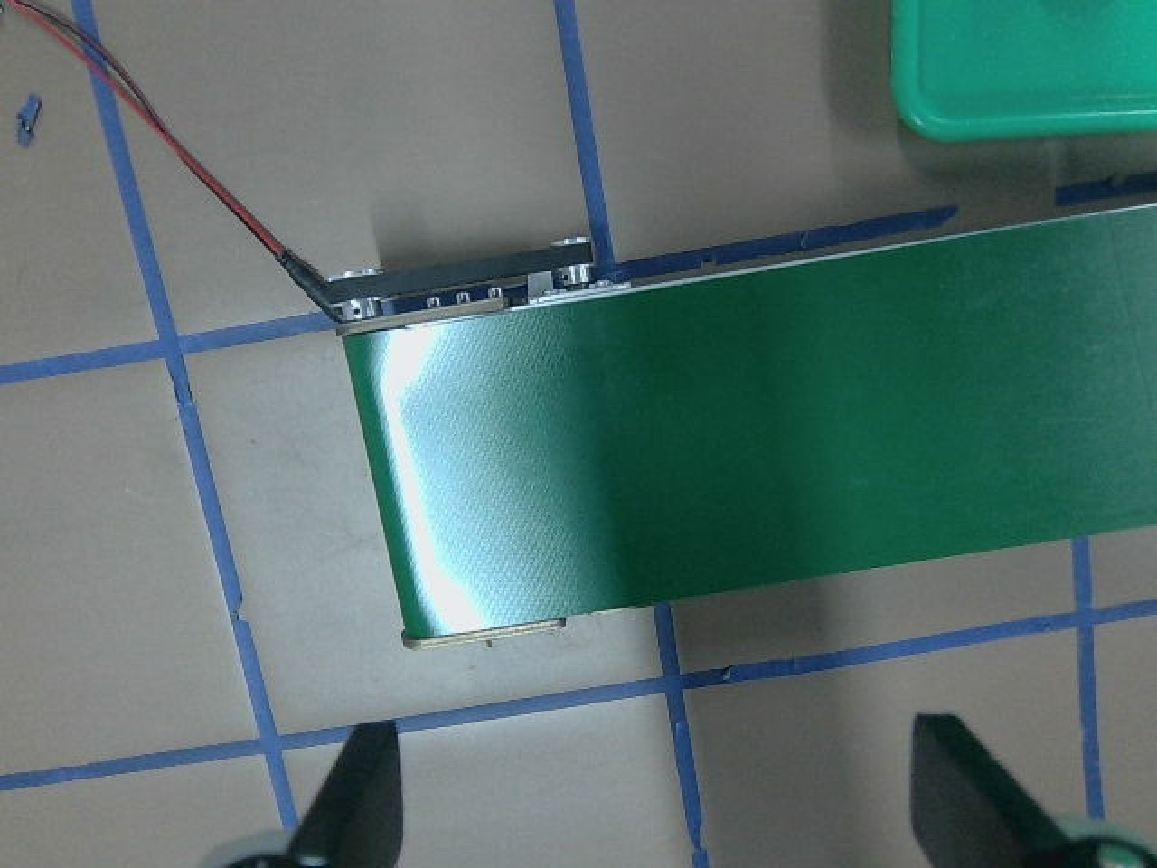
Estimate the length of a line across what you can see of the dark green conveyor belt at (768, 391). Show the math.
Real span ≈ 14.5 cm
Endpoints: (750, 274), (799, 578)
Apparent span = √((799 − 750)² + (578 − 274)²) = 308 px
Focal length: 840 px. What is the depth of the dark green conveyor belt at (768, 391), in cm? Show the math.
Depth = focal length × real span / apparent span = 840 × 14.5 / 308 = 39.5 cm
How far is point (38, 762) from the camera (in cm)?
49.9
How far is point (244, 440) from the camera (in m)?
0.462
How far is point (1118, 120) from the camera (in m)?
0.403
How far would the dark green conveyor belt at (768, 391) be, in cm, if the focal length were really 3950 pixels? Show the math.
Depth = focal length × real span / apparent span = 3950 × 14.5 / 308 = 186.0 cm
